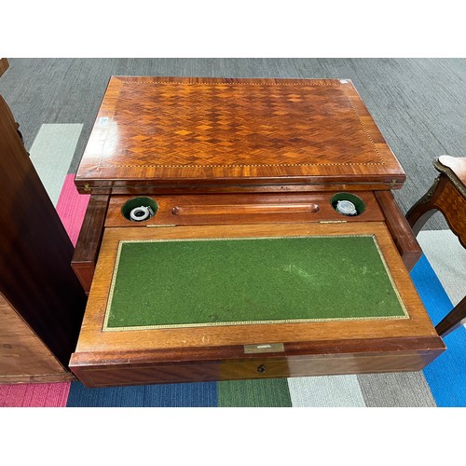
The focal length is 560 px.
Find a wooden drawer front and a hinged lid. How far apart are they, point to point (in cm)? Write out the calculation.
Wooden drawer front: pixel (252, 369), depth ≈ 93.4 cm
Hinged lid: pixel (235, 135), depth ≈ 118.9 cm
Gap across the image ≈ 43.9 cm
Depth gap = 118.9 - 93.4 = 25.5 cm
Total distance = sqrt(gap across the image^2 + depth gap^2) = sqrt(43.9^2 + 25.5^2) = 50.8 cm
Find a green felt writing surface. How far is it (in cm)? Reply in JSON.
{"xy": [250, 282], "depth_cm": 96.3}
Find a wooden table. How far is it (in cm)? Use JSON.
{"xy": [240, 197], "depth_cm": 110.9}
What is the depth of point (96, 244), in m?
0.99
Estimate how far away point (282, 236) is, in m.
1.04
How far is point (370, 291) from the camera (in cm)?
96.2
